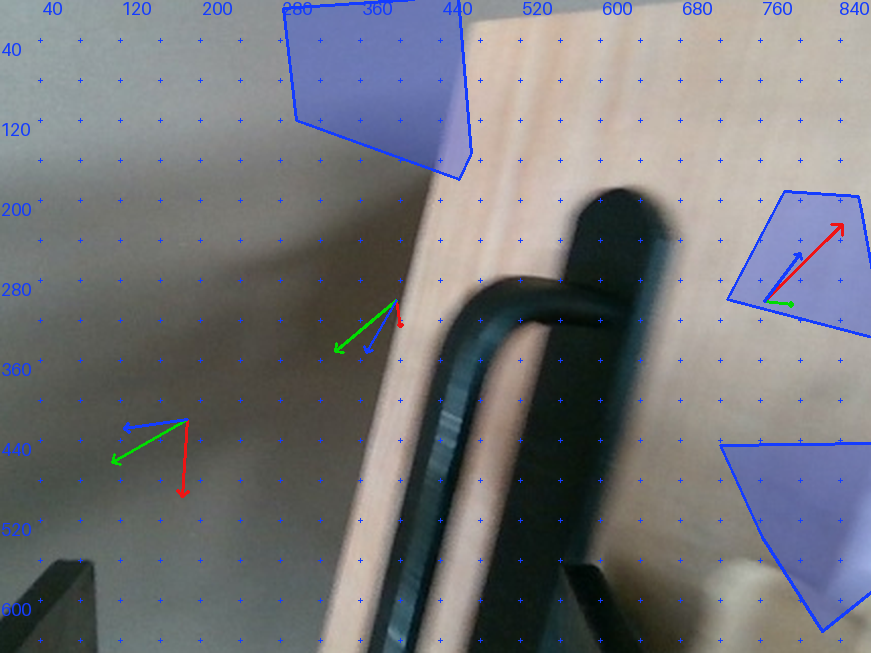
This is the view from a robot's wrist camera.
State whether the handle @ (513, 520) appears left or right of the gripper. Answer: right
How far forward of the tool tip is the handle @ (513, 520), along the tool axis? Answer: 14mm
